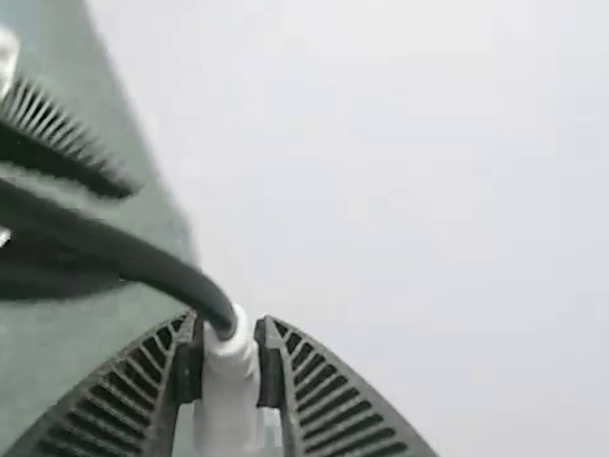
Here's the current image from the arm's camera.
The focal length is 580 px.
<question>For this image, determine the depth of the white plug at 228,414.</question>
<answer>11.2cm.</answer>
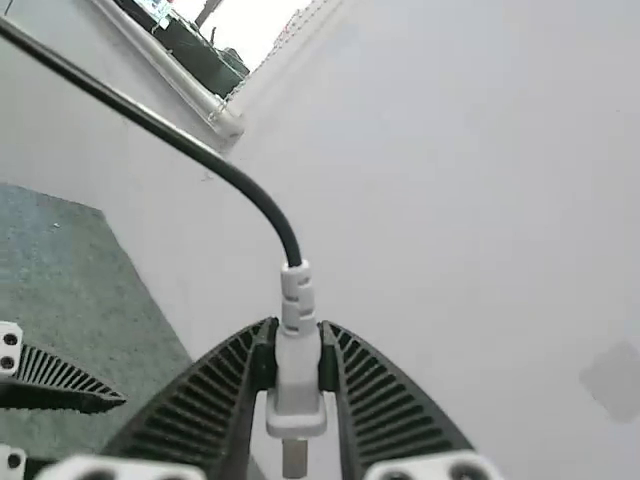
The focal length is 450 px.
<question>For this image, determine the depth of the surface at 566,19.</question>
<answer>49.9cm.</answer>
